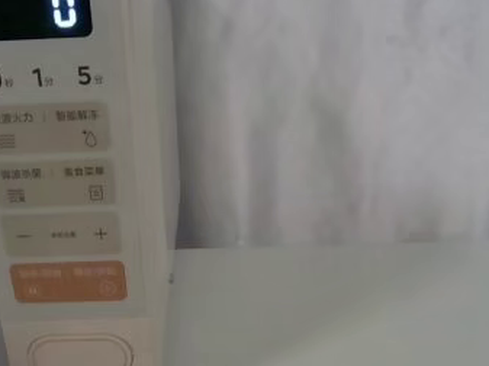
Measured point to point, the control panel at (48,150) and the orange key at (70,286) are 7.1 cm apart.
The estimated length of the orange key is 5.8 cm.
Of the button and the control panel, the one farther from the camera is the button.
